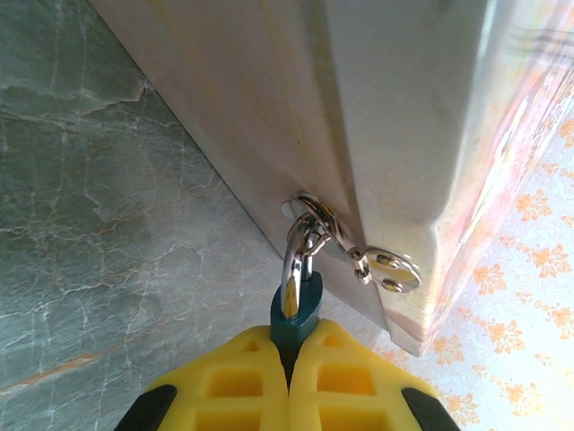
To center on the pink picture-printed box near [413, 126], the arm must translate right.
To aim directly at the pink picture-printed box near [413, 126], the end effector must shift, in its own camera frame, up.
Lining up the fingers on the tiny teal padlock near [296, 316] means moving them 0.2 cm right and 1.6 cm up.
